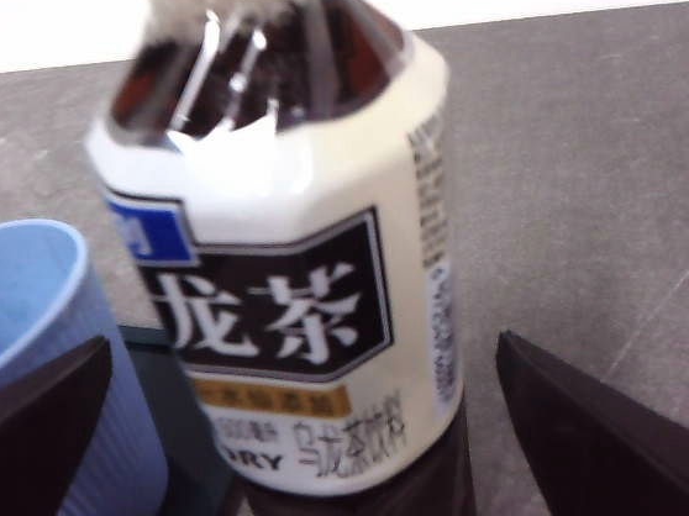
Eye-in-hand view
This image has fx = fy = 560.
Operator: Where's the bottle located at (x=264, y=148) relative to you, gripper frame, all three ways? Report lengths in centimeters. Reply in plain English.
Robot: Seen from the gripper's frame, the fingertips reach the bottle by moving 0.6 cm left, 5.5 cm up and 3.4 cm back.
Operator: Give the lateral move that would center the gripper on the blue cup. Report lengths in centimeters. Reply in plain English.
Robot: Lining my fingers up with the blue cup takes a sideways move of 11.0 cm left.
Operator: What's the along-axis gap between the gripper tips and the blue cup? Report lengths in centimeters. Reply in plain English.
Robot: Ignoring sideways offset, the blue cup is ahead of the fingertips along the approach axis by 7.4 cm.
